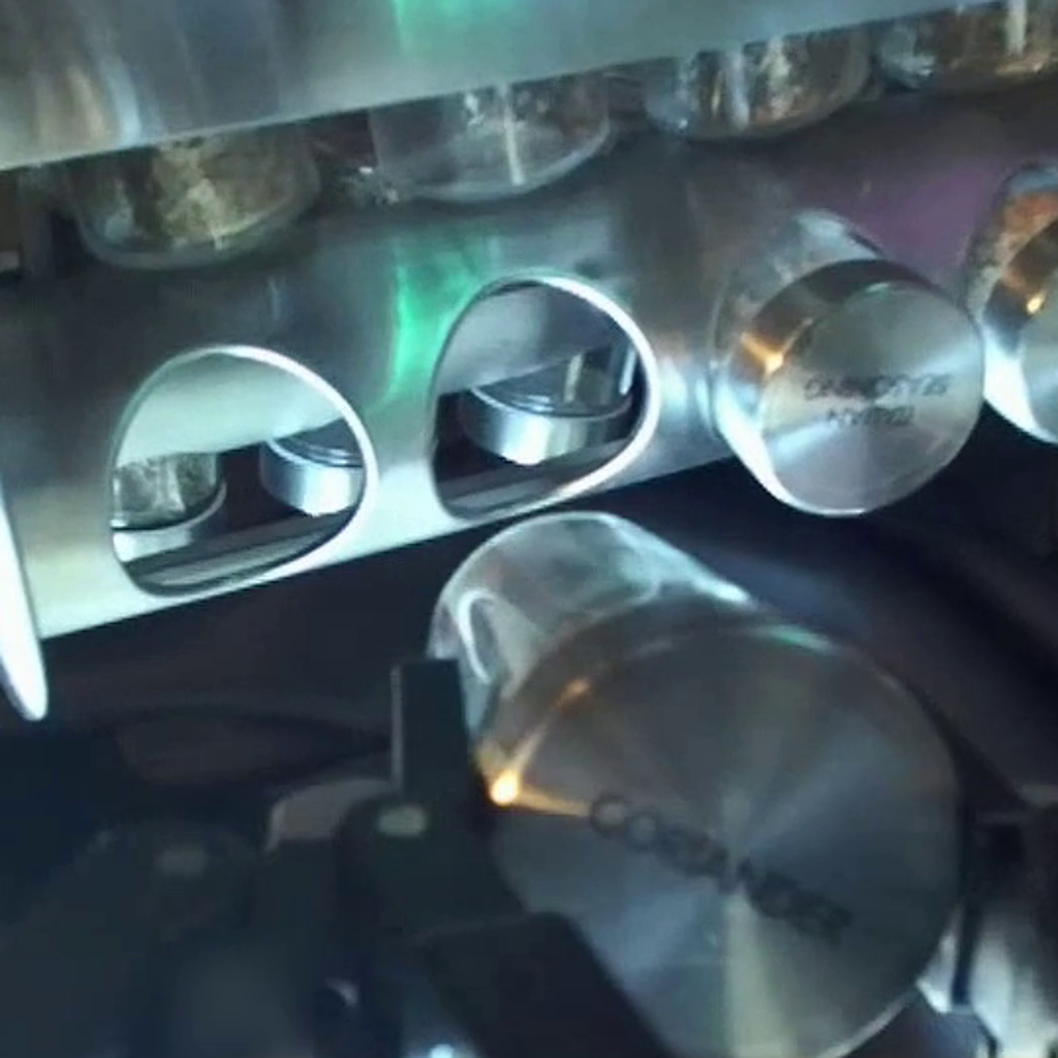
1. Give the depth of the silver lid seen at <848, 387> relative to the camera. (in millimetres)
Roughly 253 millimetres from the viewpoint.
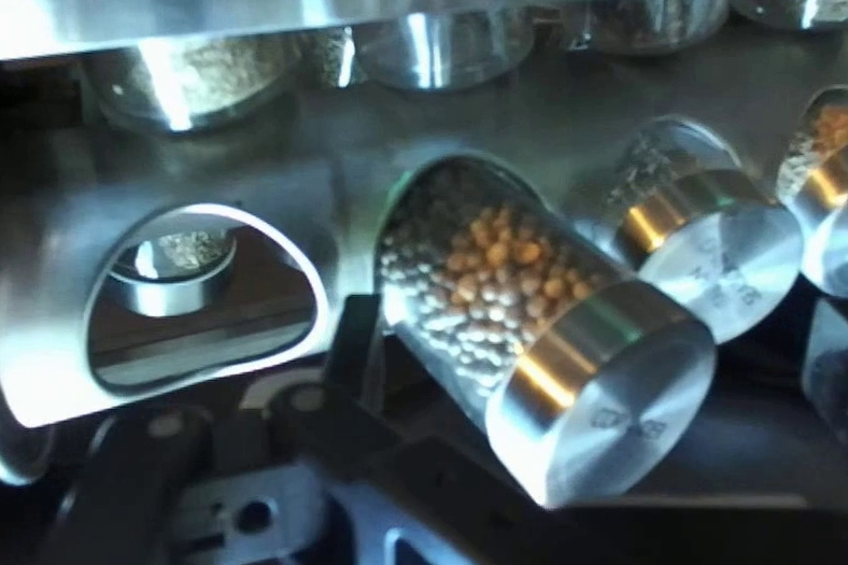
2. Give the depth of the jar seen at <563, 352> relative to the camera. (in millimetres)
Roughly 129 millimetres from the viewpoint.
